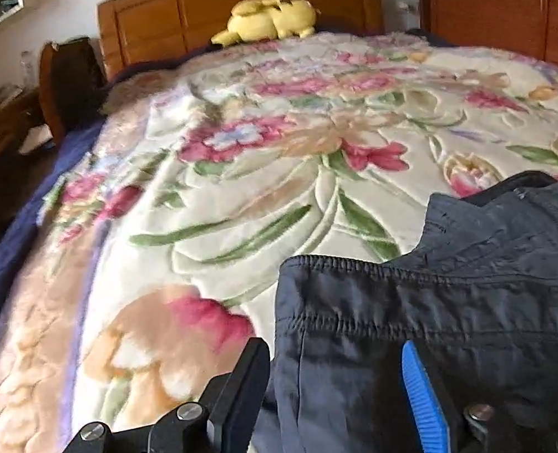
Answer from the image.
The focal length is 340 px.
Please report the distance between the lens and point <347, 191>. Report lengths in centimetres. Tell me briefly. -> From the viewpoint of this photo, point <347, 191> is 37.6 centimetres away.
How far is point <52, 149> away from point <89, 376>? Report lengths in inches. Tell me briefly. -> The straight-line distance between point <52, 149> and point <89, 376> is 44.4 inches.
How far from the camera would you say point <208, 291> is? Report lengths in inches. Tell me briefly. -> Along the camera's viewing axis, point <208, 291> is 11.2 inches out.
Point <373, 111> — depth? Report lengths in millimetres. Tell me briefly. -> Seen from the camera, point <373, 111> lies at a depth of 578 millimetres.
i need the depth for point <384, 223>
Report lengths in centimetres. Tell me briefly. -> The camera is separated from point <384, 223> by 32.0 centimetres.
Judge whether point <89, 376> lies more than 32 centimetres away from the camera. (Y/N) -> N
